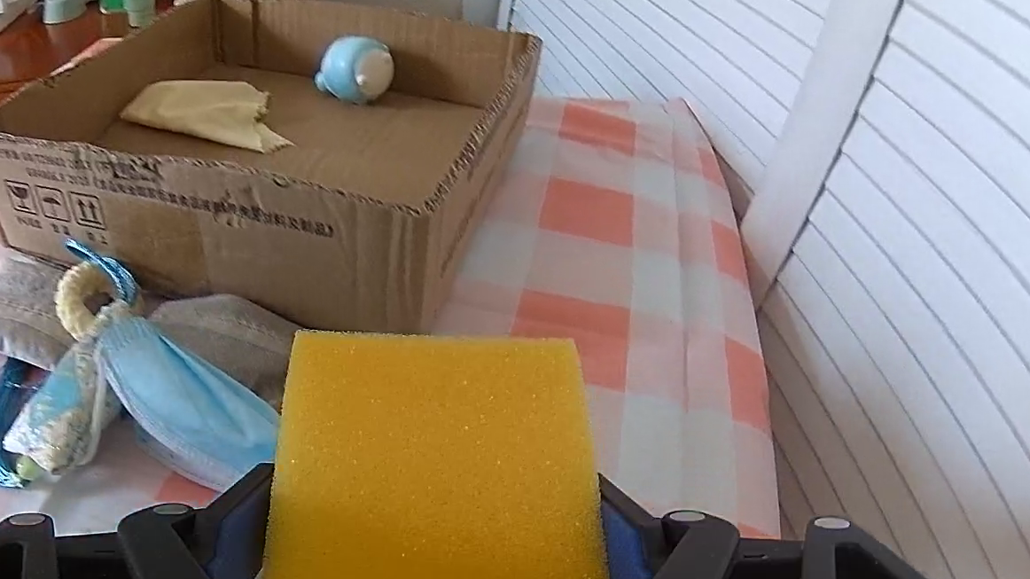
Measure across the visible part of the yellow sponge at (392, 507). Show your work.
Actual size: about 6.3 cm
Edges: (271, 507), (597, 507)
Apparent size = 597 - 271 = 326 px
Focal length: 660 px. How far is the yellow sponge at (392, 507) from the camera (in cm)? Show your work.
Distance = focal length * actual size / apparent size = 660 * 6.3 / 326 = 12.8 cm
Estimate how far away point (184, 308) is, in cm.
26.5
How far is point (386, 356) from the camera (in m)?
0.14
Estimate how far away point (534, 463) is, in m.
0.13
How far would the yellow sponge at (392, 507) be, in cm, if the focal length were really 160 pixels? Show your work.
Distance = focal length * actual size / apparent size = 160 * 6.3 / 326 = 3.1 cm
